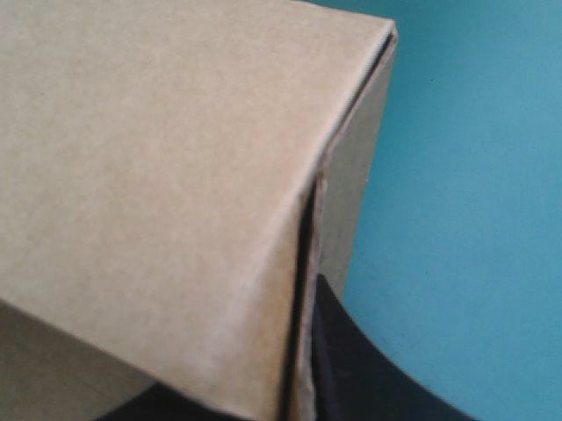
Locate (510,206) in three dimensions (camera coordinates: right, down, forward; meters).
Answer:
(0.137, 0.010, 0.260)

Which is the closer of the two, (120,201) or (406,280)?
(120,201)

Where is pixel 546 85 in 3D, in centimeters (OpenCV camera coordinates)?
(18.1, -7.1, 29.7)

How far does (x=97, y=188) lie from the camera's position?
0.264 feet

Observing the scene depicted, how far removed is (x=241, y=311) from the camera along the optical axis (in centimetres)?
6.8

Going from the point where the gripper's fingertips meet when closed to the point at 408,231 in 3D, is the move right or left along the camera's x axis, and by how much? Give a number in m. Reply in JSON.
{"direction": "right", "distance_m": 0.076}

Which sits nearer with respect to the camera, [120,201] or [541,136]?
[120,201]

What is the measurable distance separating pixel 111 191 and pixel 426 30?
32.4 cm

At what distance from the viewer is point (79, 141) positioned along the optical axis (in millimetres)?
87

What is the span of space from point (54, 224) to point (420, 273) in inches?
8.45

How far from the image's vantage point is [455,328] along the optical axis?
0.23 m

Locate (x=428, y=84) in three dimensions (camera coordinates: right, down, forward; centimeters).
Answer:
(10.6, -7.6, 31.4)

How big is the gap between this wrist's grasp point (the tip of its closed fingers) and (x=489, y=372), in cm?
15.4

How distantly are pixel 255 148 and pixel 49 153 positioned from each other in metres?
0.04

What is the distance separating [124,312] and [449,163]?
0.25 meters

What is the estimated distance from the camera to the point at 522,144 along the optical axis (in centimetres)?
27.8

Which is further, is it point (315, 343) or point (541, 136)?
point (541, 136)

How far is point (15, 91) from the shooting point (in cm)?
9.6

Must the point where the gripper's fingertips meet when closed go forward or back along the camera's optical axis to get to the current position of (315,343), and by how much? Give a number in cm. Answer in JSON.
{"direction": "back", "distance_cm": 3.9}

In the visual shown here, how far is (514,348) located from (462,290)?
0.119 ft

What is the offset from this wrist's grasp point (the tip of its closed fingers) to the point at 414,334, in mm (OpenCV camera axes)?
(70, 45, 112)

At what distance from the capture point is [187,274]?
0.230ft

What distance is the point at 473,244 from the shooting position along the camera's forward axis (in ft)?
0.83

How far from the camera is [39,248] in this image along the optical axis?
73mm
